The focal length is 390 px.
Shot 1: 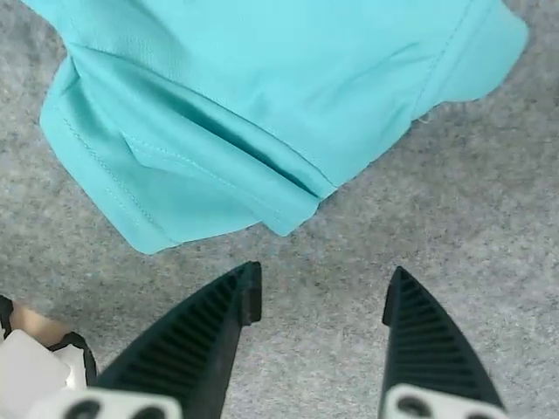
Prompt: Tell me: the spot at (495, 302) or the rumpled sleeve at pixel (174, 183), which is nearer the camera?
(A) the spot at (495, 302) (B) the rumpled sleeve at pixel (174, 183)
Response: (B)

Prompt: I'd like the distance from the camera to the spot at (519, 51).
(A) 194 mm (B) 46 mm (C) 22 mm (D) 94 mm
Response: (A)

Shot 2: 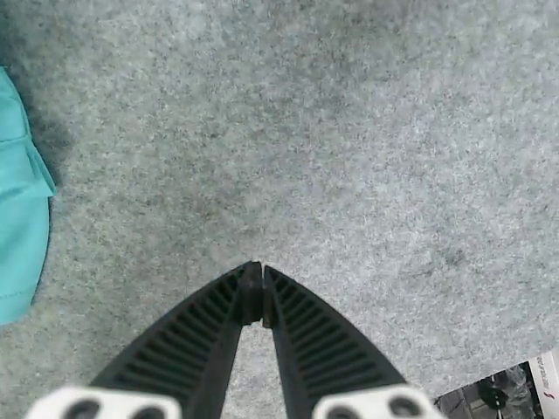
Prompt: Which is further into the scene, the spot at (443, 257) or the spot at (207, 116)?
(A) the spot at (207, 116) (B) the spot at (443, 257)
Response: (B)

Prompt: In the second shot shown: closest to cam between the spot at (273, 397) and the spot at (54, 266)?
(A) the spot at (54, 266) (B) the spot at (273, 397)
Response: (A)

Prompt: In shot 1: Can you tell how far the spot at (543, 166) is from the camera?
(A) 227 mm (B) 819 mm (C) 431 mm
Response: (A)

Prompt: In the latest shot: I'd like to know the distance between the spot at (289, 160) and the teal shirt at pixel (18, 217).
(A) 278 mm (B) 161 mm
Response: (B)

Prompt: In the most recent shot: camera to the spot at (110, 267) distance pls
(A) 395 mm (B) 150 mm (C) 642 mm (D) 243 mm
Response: (D)

